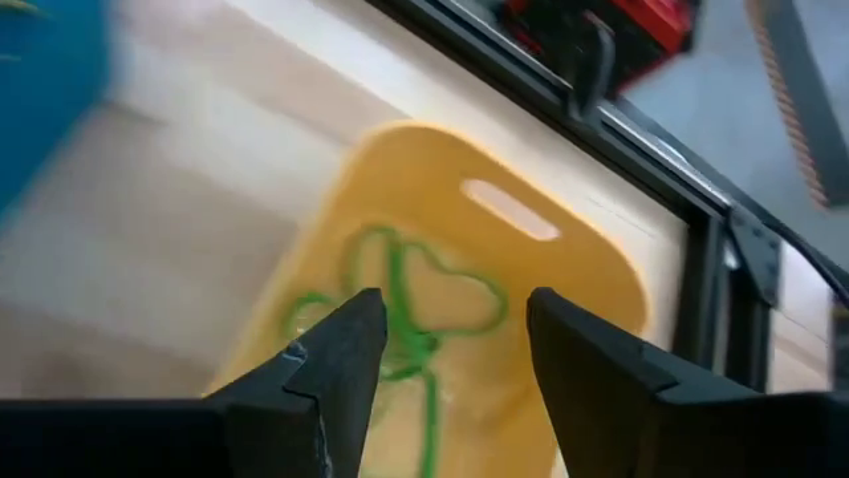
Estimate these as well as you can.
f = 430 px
fingertips—the yellow basket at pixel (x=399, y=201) distance in mm? Just the number.

107

